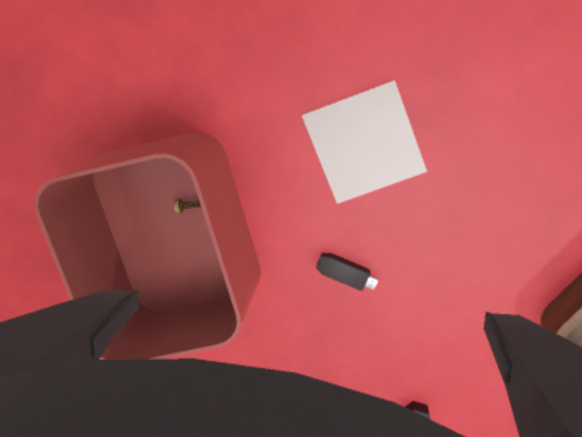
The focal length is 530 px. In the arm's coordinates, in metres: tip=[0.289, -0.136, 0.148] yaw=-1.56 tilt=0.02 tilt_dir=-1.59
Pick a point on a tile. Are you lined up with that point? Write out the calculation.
Tile: at (365, 141)
Where the gripper would land: (343, 129)
Offset right in the picture ≈ 0.014 m
Offset up in the picture ≈ -0.007 m
Picture right, in the arm's axes = (cos(yaw), sin(yaw)) = (cos(-1.56), sin(-1.56)) = (0.011, -1.000)
Picture up, in the arm's axes = (-sin(yaw), cos(yaw)) = (1.000, 0.011)
Move = offset right × picture right + offset up × picture up = 0.014 × (0.011, -1.000) + (-0.007) × (1.000, 0.011) = (-0.007, -0.014) m
Target = tip + move = (0.289, -0.136) + (-0.007, -0.014) = (0.282, -0.150) m
Distance to move = √((-0.007)² + (-0.014)²) = 0.016 m
Lined up (within 0.02 m)? 0.016 < 0.02, so yes
